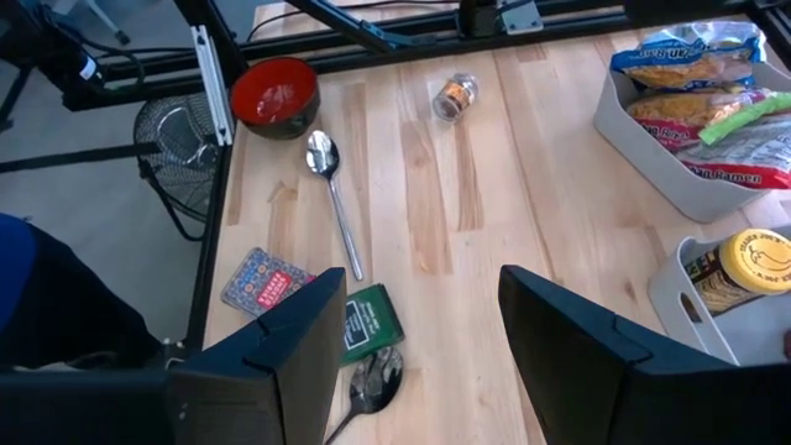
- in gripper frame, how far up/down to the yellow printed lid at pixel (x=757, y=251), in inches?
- You'd move 2.8 inches down.
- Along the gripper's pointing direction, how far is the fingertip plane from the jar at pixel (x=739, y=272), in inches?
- Around 6.5 inches to go.
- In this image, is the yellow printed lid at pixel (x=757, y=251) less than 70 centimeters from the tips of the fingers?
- yes
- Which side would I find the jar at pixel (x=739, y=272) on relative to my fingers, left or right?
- From what I can see, right.
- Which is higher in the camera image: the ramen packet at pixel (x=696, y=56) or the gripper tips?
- In the camera image, the ramen packet at pixel (x=696, y=56) appears higher than the gripper tips.
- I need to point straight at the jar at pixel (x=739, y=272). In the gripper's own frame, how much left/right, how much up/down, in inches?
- Shift 9.6 inches right and 3.3 inches down.
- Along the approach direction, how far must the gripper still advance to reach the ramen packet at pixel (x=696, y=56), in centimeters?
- 30.5 centimeters from the fingertips.
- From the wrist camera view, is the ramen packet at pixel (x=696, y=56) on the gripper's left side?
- no
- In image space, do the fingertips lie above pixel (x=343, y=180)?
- No.
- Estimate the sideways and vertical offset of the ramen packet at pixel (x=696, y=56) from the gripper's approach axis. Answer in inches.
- Go 10.6 inches right and 2.7 inches up.
